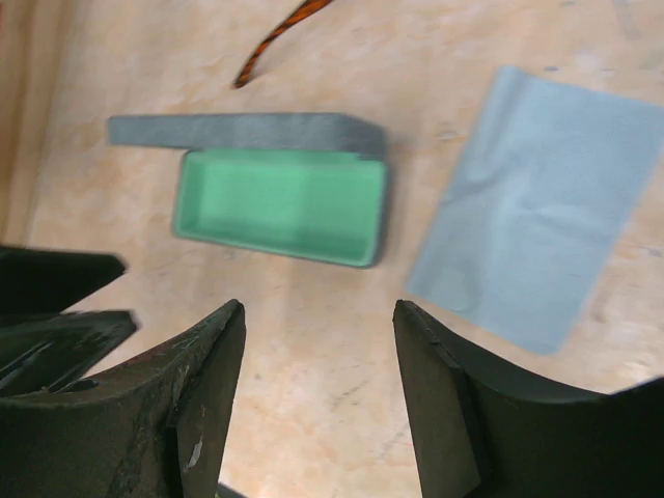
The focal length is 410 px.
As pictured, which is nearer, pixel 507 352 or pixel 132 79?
pixel 507 352

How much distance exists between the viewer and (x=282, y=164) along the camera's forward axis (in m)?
0.283

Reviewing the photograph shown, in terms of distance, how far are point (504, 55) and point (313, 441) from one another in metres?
0.262

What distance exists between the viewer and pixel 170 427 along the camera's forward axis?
0.077 metres

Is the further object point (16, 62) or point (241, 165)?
point (16, 62)

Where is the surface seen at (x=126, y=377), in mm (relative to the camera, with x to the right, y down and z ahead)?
(-40, 24, 78)

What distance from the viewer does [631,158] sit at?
0.200 meters

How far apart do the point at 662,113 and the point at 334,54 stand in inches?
7.43

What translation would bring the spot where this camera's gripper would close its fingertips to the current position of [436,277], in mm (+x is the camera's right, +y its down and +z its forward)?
(65, -5, 89)

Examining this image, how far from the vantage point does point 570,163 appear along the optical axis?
0.211 m

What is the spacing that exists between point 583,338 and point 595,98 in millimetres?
124

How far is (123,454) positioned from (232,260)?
24.4 centimetres

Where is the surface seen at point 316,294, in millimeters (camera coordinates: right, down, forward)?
(-10, 28, 269)

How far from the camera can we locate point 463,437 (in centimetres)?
7.7

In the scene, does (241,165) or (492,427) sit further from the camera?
(241,165)

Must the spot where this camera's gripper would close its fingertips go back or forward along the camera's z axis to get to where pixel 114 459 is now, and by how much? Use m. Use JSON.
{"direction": "back", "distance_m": 0.091}

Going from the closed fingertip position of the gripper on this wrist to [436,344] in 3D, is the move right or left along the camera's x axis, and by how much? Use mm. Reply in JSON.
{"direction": "right", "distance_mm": 29}

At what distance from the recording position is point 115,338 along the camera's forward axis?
19.5 centimetres

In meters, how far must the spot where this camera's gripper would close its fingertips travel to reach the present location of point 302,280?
0.126

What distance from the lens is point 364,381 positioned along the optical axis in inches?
9.94

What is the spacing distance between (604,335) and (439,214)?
0.342 feet

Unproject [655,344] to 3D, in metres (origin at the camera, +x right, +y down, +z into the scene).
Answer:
(0.155, 0.044, 0.193)

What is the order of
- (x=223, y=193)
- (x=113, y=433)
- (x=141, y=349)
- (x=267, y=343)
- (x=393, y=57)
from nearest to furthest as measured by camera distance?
1. (x=113, y=433)
2. (x=393, y=57)
3. (x=267, y=343)
4. (x=223, y=193)
5. (x=141, y=349)

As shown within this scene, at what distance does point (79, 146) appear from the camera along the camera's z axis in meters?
0.381

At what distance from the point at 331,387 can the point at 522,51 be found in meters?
0.229

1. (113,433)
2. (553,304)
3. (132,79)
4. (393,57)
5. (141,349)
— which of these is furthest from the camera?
(132,79)

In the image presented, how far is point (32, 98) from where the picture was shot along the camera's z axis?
0.383 m
